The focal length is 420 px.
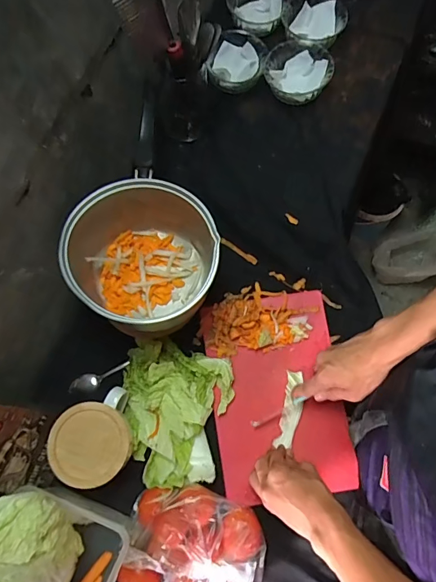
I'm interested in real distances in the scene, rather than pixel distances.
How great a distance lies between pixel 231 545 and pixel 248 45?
2.431ft

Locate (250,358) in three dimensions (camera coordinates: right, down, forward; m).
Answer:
(0.048, 0.099, 0.611)

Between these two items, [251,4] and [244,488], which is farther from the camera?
[251,4]

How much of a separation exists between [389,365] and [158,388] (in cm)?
29.8

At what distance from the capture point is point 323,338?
616mm

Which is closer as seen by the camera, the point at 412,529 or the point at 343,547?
the point at 412,529

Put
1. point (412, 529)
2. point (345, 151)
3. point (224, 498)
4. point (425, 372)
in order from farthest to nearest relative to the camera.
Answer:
point (345, 151), point (224, 498), point (425, 372), point (412, 529)

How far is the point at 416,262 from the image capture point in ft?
4.47

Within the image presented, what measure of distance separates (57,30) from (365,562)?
593 mm

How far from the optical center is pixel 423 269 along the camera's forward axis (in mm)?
1246

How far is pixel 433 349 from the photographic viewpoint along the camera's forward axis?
408mm

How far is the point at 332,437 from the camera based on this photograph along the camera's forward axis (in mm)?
581

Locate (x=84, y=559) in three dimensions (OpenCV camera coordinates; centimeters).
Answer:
(-16.7, 33.6, 52.3)

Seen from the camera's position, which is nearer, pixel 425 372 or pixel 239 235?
pixel 425 372

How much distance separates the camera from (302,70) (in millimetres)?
693

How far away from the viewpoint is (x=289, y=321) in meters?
0.62

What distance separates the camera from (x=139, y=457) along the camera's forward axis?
22.66 inches

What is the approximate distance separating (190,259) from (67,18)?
0.32 metres

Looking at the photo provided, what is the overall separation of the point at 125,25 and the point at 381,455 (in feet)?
1.82

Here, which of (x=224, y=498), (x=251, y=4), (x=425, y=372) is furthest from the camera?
(x=251, y=4)

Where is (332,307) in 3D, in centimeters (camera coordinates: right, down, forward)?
(17.7, 2.5, 64.6)

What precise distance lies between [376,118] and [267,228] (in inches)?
10.56

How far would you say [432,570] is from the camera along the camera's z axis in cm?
32.8
